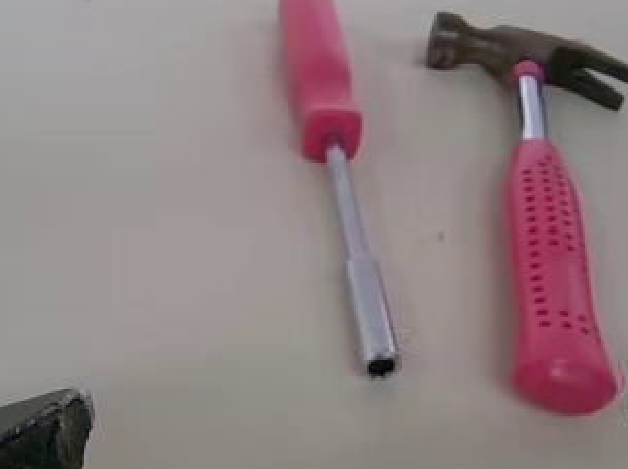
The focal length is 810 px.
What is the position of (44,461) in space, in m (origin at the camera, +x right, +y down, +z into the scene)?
(-0.028, 0.024, 0.083)

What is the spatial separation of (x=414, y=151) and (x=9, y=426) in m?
0.180

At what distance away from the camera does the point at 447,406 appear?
169 mm

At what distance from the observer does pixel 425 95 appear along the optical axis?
0.270 meters

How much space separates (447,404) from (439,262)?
0.046 m

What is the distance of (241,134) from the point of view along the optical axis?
236 mm

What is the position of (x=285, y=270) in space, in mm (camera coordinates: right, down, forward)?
(-7, 9, 194)

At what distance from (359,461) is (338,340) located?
0.033 metres

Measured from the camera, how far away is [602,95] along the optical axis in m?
0.278

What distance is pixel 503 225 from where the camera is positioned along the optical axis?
226 mm

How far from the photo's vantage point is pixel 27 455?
79mm

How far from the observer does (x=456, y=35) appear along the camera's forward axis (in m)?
0.287

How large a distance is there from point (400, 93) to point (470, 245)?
0.074 metres

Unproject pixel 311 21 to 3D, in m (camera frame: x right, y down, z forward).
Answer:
(0.000, -0.067, 0.270)

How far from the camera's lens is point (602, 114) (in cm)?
27.3

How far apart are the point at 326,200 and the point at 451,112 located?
6.6cm

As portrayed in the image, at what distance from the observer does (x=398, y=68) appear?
0.279 m
